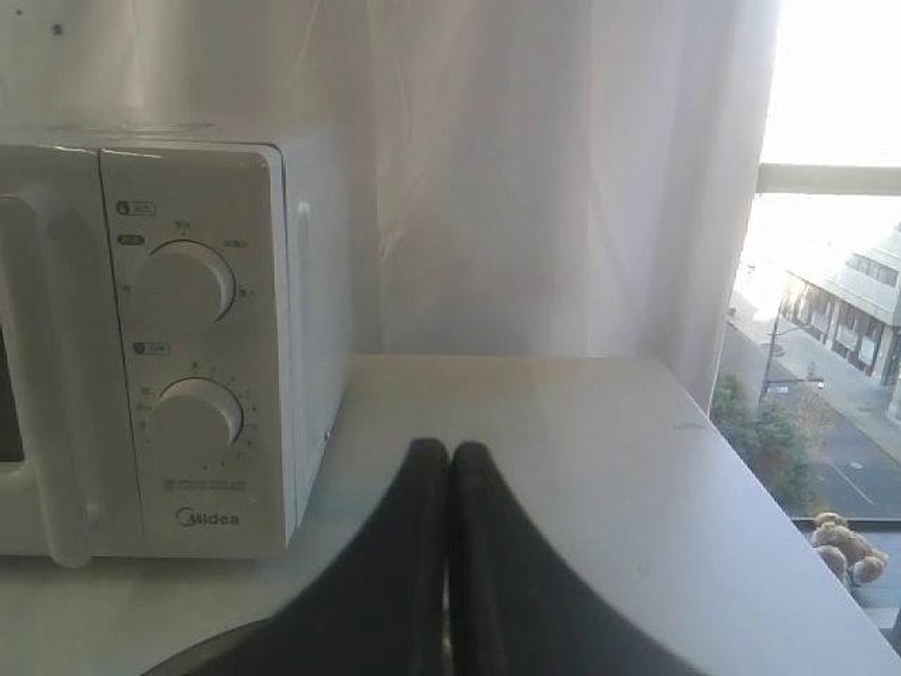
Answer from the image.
Where would the handle be in the camera's coordinate system (x right, y down, z forward)? Give x, y, z in centimeters. -> (-20.2, 1.4, 34.0)
The camera defines the axes x right, y down, z forward. What's the position of the round dial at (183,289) relative to it in centimeters? -> (-12.6, -0.9, 33.3)
